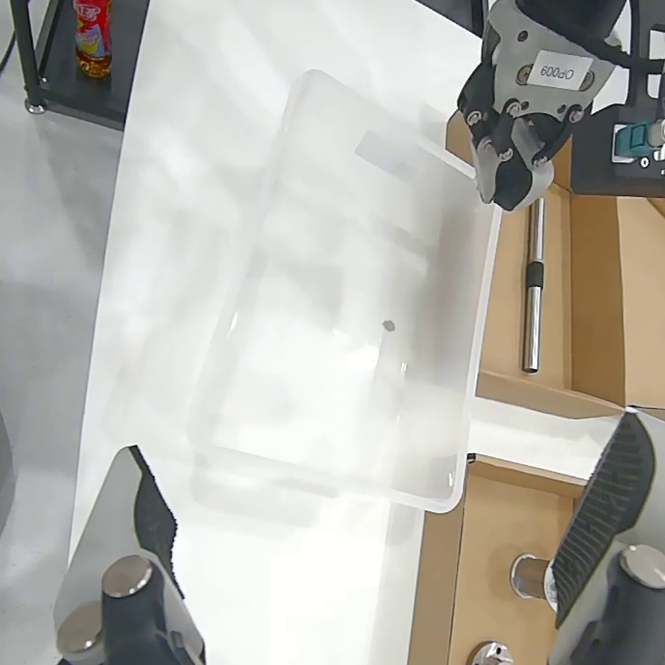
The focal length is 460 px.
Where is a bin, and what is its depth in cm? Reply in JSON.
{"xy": [331, 326], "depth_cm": 41.0}
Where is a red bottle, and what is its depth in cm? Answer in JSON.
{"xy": [91, 15], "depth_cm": 76.3}
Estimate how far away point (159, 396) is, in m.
0.320
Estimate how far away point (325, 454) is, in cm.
38.7
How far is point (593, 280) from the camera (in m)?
0.555
